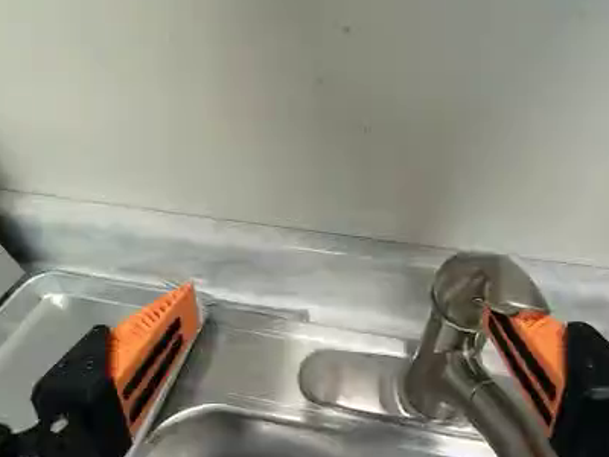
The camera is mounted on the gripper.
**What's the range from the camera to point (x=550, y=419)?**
Approximately 12.0 centimeters

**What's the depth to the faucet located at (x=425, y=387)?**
Approximately 30.7 centimeters

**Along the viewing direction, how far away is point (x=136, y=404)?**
Approximately 13.8 centimeters

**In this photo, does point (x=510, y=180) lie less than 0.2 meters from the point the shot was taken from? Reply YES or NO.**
NO

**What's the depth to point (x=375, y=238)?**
Approximately 37.8 centimeters

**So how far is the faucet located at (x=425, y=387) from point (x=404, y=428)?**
Approximately 5.9 centimeters

